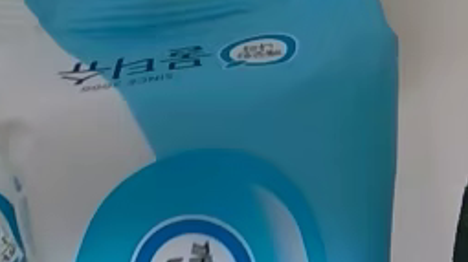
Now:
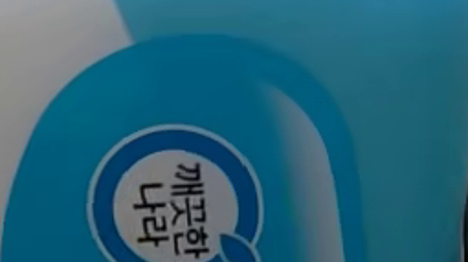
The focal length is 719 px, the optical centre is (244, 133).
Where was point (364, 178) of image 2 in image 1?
[324, 245]
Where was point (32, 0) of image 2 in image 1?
[84, 141]
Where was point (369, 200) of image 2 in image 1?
[330, 260]
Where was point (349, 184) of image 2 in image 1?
[314, 250]
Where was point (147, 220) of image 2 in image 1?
out of view
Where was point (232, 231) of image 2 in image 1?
out of view
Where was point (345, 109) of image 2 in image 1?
[306, 198]
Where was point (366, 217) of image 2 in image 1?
out of view
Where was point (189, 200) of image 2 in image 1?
out of view
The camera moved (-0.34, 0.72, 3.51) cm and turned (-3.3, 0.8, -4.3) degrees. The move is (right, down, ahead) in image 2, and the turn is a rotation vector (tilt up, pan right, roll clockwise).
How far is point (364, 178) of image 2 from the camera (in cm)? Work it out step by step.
Match in image 1: (324, 245)
Lens distortion: small
Without the rotation = (324, 245) rotated by (3.3, -0.8, 4.3) degrees = (306, 208)
Shift in x = 306 - 364 = -58 px
Pixels from centre = 306 - 244 = 62 px
Depth = (focal length * move right - pixels from centre * move ahead) / shift = (719 * (-0.34) - 62 * 3.51) / (-58) = (-244.46 - 217.62) / (-58) = -462.08 / (-58) = 8.0 cm
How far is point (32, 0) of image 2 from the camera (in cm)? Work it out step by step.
Match in image 1: (84, 141)
Lens distortion: small
Without the rotation = (84, 141) rotated by (3.3, -0.8, 4.3) degrees = (75, 87)
Shift in y = 87 - 0 = 87 px
Pixels from centre = 87 - 133 = -46 px
Depth = (focal length * move down - pixels from centre * move ahead) / shift = (719 * 0.72 - (-46) * 3.51) / 87 = (517.68 - (-161.46)) / 87 = 679.14 / 87 = 7.8 cm
